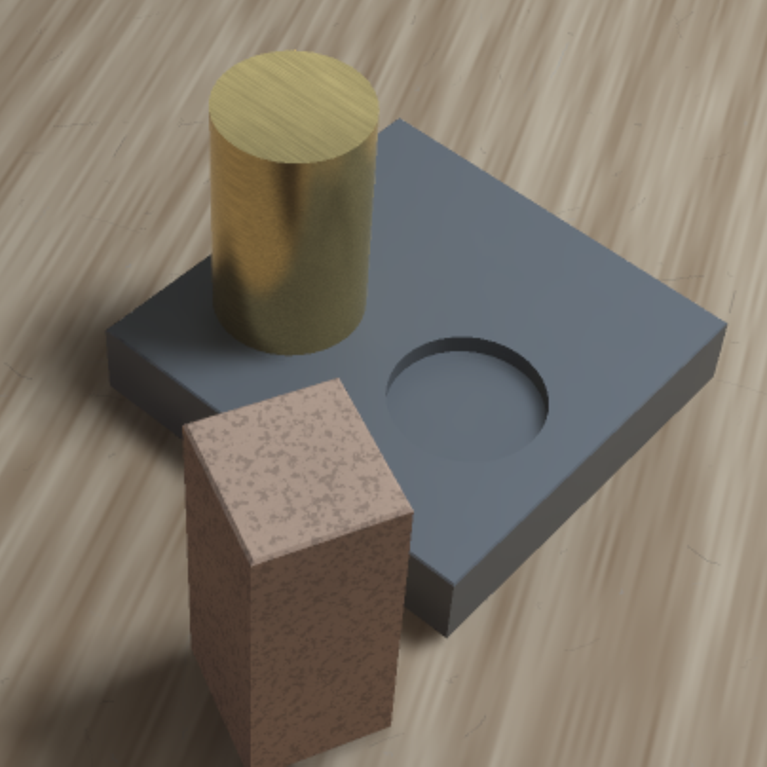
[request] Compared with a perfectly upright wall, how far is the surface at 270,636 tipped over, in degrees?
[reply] ~0°
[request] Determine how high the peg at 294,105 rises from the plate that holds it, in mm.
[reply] ~67mm
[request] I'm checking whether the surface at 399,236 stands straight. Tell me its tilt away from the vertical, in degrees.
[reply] ~90°
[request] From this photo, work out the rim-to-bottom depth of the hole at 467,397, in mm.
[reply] ~6mm
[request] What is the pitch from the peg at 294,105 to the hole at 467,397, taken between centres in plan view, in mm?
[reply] ~56mm
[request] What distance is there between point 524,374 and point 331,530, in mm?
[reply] ~133mm
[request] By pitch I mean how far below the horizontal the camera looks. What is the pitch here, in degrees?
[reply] ~49°
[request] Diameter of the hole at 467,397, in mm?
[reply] ~42mm
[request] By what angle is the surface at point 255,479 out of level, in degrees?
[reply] ~0°
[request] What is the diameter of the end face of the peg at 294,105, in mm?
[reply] ~40mm
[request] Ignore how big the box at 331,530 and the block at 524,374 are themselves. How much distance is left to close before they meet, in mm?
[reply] ~12mm
